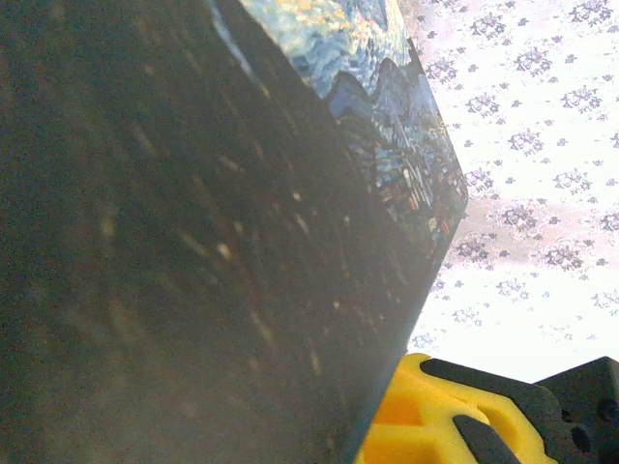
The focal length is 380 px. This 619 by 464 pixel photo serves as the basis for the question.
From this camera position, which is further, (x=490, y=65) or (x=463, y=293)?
(x=463, y=293)

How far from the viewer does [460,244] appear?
2.077 ft

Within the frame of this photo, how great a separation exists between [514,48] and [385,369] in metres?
0.645

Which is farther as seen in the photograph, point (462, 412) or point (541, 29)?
point (541, 29)

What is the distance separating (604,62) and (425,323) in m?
0.473

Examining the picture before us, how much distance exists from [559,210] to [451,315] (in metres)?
0.238

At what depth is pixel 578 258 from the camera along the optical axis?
22.17 inches

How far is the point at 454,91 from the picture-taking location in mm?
608

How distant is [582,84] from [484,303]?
0.356m

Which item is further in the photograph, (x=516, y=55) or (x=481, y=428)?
(x=516, y=55)

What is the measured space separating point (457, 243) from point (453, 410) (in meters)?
0.611

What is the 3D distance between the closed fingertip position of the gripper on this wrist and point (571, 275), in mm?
616

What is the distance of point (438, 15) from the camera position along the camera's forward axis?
60.4cm

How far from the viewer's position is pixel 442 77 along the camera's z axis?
613 millimetres

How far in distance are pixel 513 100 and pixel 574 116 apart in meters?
0.086

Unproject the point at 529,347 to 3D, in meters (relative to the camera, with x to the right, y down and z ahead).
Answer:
(0.347, 0.185, 0.606)

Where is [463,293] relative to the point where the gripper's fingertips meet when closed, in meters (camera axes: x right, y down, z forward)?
(0.251, 0.068, 0.547)

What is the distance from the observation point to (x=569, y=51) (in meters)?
0.537

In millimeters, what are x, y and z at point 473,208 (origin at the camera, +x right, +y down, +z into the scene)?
(260, -40, 618)

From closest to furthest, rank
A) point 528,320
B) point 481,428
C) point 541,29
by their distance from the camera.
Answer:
point 481,428
point 541,29
point 528,320

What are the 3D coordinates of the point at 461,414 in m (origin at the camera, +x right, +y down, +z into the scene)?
(0.025, 0.031, 0.063)

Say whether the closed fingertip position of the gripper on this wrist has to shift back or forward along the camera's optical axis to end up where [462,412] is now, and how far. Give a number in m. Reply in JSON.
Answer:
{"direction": "back", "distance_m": 0.029}

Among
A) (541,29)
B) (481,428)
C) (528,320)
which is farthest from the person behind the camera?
(528,320)

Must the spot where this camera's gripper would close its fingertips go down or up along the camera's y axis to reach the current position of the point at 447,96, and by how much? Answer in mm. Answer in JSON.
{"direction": "up", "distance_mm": 257}

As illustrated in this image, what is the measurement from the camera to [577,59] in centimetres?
53.3

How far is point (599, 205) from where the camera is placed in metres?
0.544

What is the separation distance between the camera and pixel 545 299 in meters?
0.588
